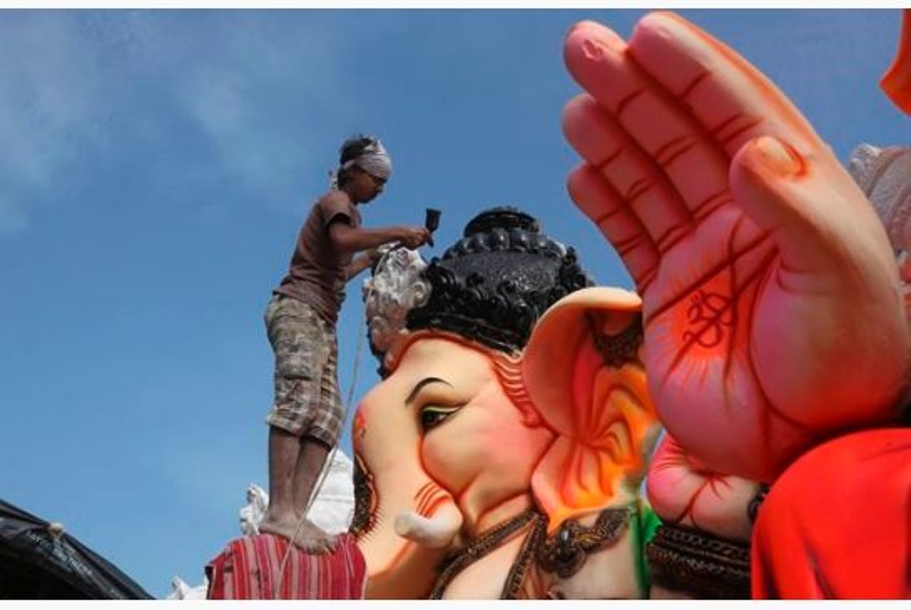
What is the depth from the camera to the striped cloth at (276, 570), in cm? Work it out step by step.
Opposite edges: (206, 566), (365, 566)
True span across the view ≈ 37.6 cm
Span in the image = 365 - 206 = 159 px
Focal length ≈ 1410 px
Distance from the camera = focal length · true span / span in the image = 1410 · 37.6 / 159 = 333.4 cm
